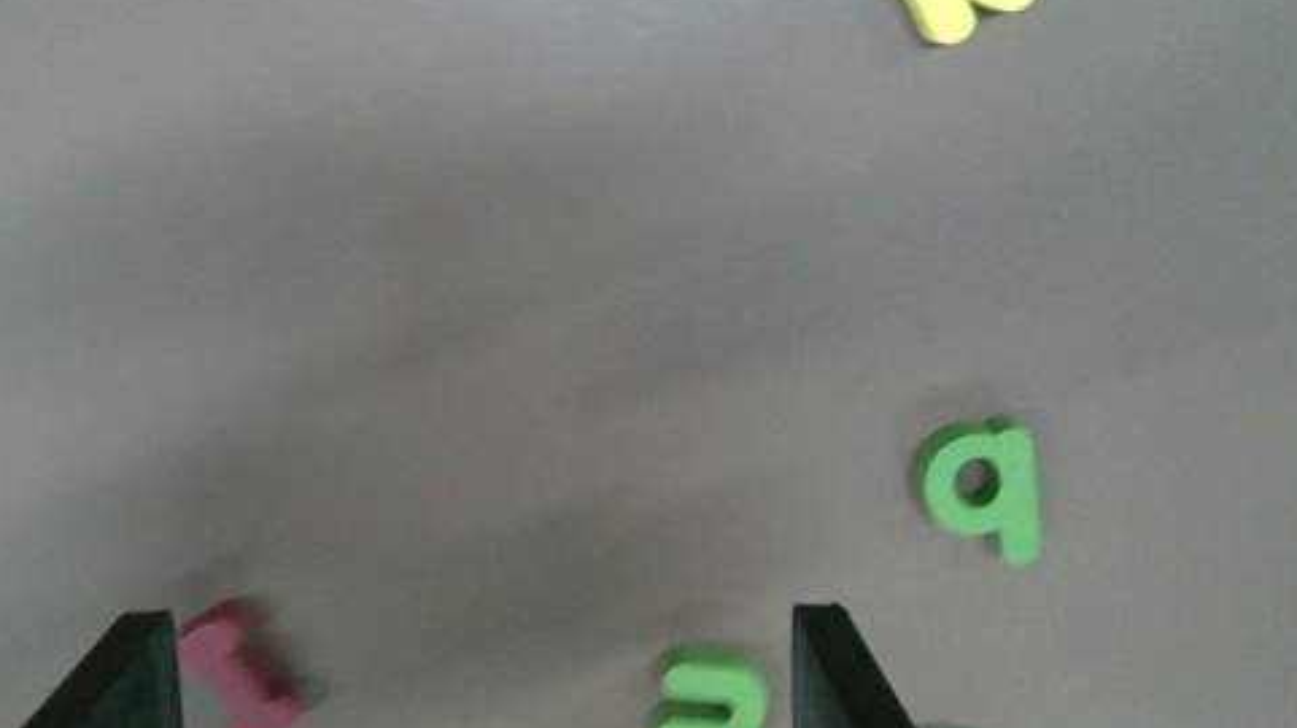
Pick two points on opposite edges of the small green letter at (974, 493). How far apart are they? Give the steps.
Physical span ≈ 2.5 cm
Opposite edges: (924, 497), (1037, 490)
Span in pixels = √((1037 - 924)² + (497 - 490)²) = 113 px
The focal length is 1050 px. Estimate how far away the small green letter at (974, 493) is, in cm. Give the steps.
Distance from the camera = focal length × physical span / span in pixels = 1050 × 2.5 / 113 = 23.2 cm
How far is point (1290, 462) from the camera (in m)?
0.23
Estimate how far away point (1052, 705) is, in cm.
24.6
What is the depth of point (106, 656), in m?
0.13
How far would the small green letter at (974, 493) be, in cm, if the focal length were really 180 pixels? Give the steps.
Distance from the camera = focal length × physical span / span in pixels = 180 × 2.5 / 113 = 4.0 cm
